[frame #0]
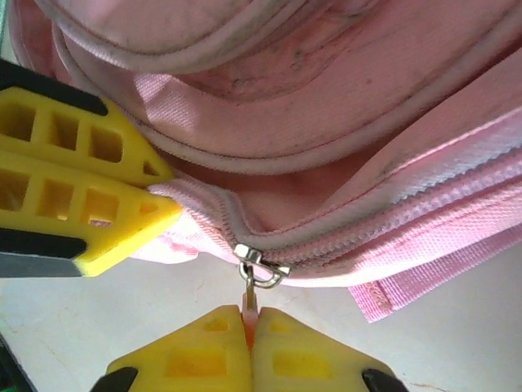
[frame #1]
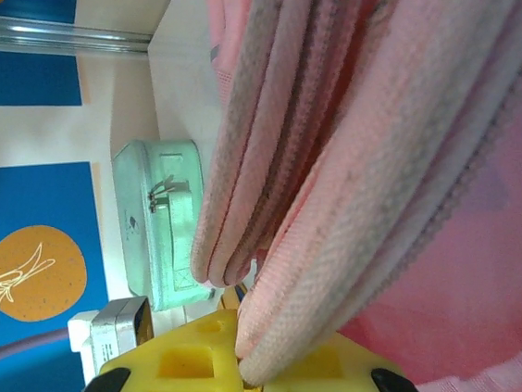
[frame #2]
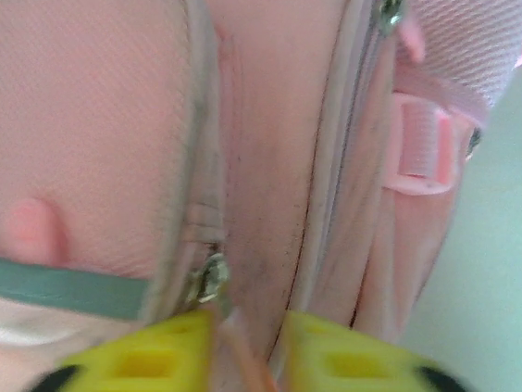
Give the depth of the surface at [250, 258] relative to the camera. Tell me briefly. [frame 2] 4.2 inches or so.
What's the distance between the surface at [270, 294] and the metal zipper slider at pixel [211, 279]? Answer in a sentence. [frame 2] My estimate is 0.9 inches.
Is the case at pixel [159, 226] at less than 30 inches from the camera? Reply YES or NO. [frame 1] YES
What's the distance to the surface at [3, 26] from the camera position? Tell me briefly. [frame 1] About 23.6 inches from the camera.
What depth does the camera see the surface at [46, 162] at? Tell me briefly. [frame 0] Somewhere near 3.6 inches.
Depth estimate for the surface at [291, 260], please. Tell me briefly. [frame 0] Roughly 3.8 inches.
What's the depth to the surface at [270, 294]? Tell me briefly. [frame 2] Looks like 4.2 inches.
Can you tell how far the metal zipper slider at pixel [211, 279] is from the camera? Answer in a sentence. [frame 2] Its depth is about 3.6 inches.
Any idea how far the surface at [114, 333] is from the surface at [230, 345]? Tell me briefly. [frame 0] Approximately 8.7 inches.
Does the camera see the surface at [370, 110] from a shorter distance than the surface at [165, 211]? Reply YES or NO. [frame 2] NO
